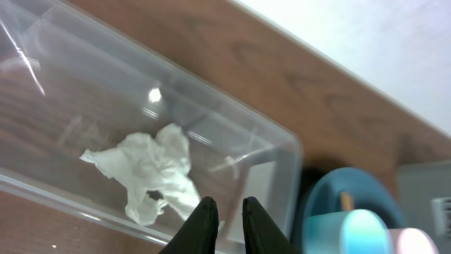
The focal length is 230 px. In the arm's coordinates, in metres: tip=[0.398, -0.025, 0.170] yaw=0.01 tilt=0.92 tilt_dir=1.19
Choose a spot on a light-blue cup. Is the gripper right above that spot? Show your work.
Light-blue cup: pixel (347, 232)
Going straight down, the gripper lands at: (154, 211)
Error right in the image ≈ 0.187 m
Error up in the image ≈ -0.019 m
Image right, in the arm's axes = (cos(yaw), sin(yaw)) = (cos(0.01), sin(0.01)) = (1.000, 0.010)
Image up, in the arm's axes = (-sin(yaw), cos(yaw)) = (-0.010, 1.000)
Move = error right * image right + error up * image up = 0.187 * (1.000, 0.010) + (-0.019) * (-0.010, 1.000) = (0.187, -0.017) m
New position = tip + move = (0.398, -0.025) + (0.187, -0.017) = (0.585, -0.042) m
Distance to move = sqrt(0.187^2 + (-0.017)^2) = 0.188 m
Lined up (within 0.02 m)? 0.188 >= 0.02, so no
